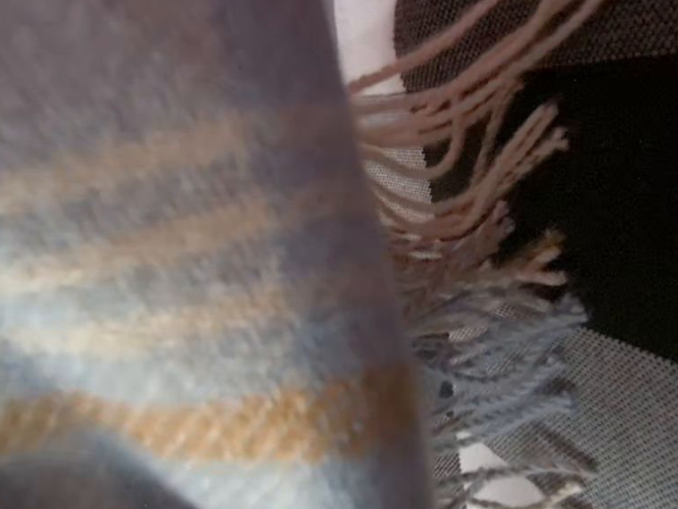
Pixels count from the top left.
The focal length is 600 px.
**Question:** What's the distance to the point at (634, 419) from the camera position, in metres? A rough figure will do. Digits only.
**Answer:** 0.17

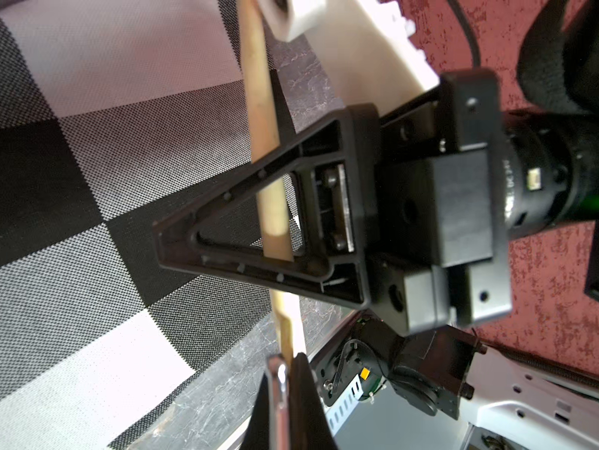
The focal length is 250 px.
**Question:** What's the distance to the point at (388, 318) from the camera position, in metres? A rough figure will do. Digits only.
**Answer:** 0.08

